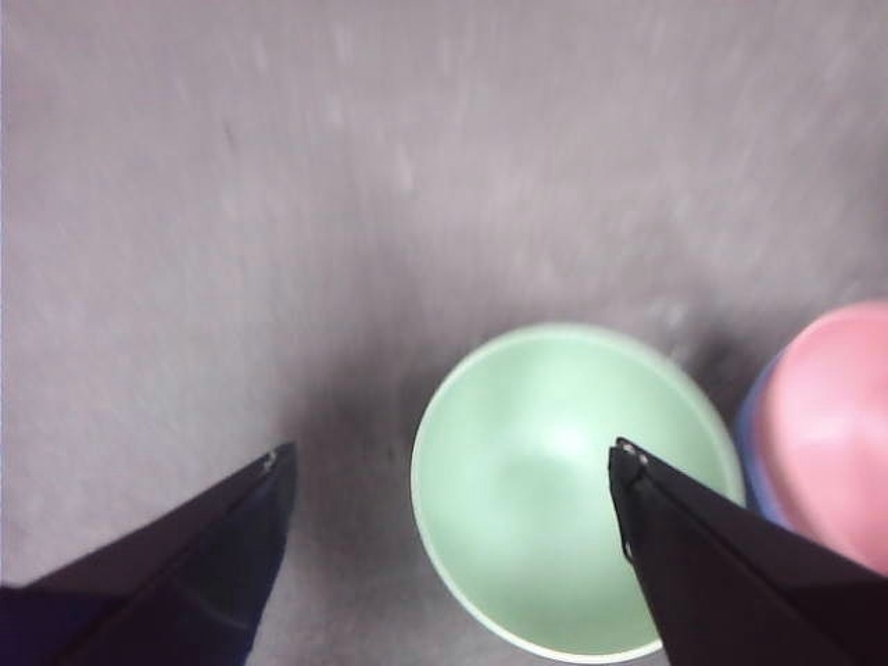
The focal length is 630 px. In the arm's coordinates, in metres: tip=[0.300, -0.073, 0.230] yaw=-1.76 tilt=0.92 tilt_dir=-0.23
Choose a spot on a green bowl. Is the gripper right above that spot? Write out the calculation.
Green bowl: pixel (569, 480)
Where the gripper would land: (429, 618)
Offset right in the image ≈ 0.077 m
Offset up in the image ≈ 0.070 m
Image right, in the arm's axes = (cos(yaw), sin(yaw)) = (cos(-1.76), sin(-1.76)) = (-0.188, -0.982)
Image up, in the arm's axes = (-sin(yaw), cos(yaw)) = (0.982, -0.188)
Move = offset right × image right + offset up × image up = 0.077 × (-0.188, -0.982) + 0.070 × (0.982, -0.188) = (0.054, -0.089) m
New position = tip + move = (0.300, -0.073) + (0.054, -0.089) = (0.354, -0.162) m
Distance to move = √(0.054² + (-0.089)²) = 0.104 m
Lined up (within 0.02 m)? 0.104 ≥ 0.02, so no
